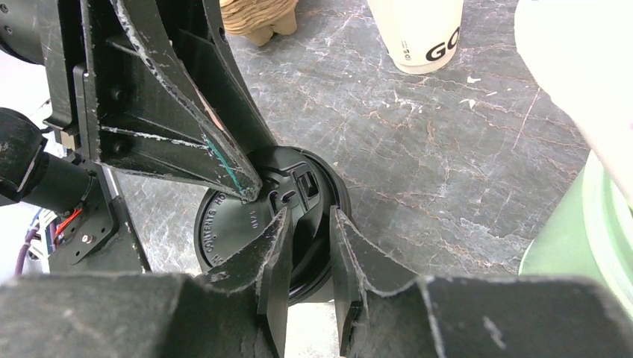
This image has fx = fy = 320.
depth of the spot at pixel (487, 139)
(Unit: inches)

10.1in

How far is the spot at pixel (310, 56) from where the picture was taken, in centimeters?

37.8cm

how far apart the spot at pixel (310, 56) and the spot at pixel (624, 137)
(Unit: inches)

13.9in

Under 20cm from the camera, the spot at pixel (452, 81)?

no

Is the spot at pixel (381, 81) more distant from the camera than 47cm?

no

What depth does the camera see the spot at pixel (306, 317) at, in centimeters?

25.2cm

